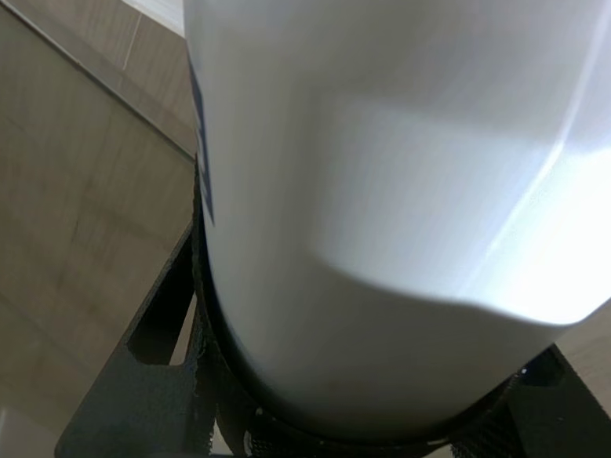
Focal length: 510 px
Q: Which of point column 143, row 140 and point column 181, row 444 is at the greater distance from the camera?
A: Point column 143, row 140.
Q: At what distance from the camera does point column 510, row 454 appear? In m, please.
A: 0.076 m.
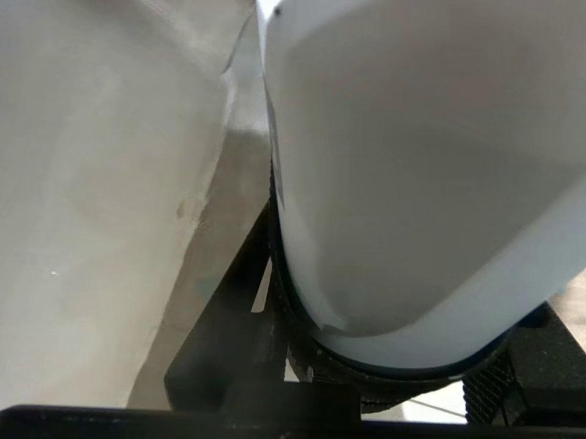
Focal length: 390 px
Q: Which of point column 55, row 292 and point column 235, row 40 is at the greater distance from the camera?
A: Point column 235, row 40.
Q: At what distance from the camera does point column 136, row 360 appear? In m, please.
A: 0.324 m.
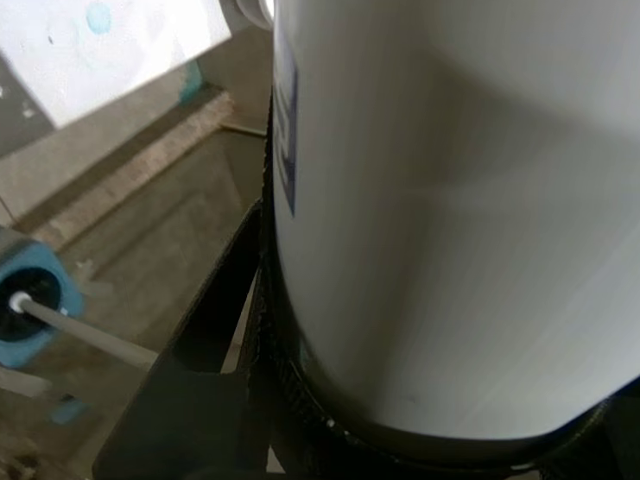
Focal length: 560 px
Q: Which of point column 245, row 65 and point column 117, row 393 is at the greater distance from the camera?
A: Point column 245, row 65.
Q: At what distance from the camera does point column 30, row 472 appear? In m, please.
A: 0.500 m.
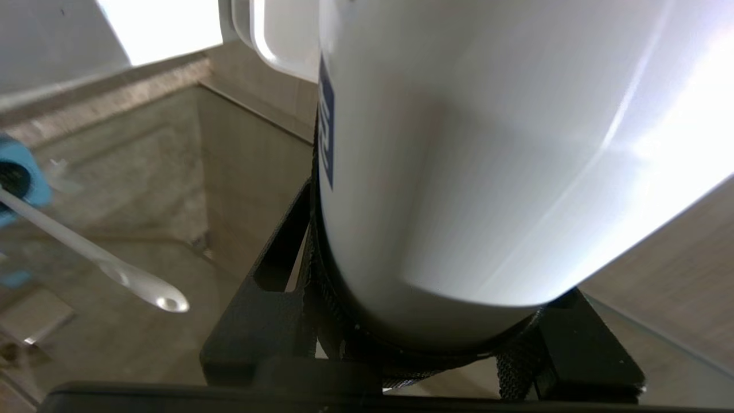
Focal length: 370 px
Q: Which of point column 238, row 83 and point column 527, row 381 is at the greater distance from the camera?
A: Point column 238, row 83.
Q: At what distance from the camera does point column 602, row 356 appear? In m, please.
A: 0.073 m.
